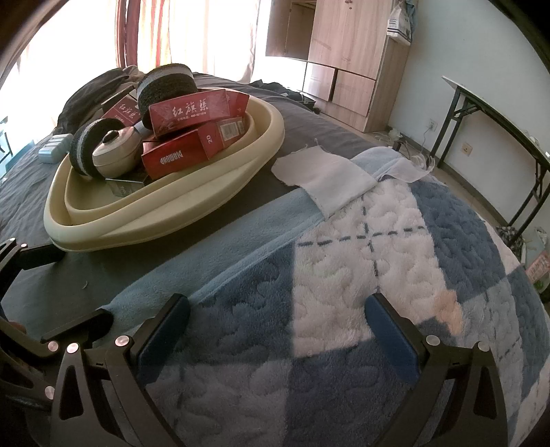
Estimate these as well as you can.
Query: What's the distance from my viewpoint to the white cloth at (x=326, y=178) in inches? Leave out the unit. It may not be in the frame, in which case answer 'can't see it'.
Result: 6.5
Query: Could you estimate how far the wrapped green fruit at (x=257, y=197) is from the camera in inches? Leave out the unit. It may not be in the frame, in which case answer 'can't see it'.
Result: can't see it
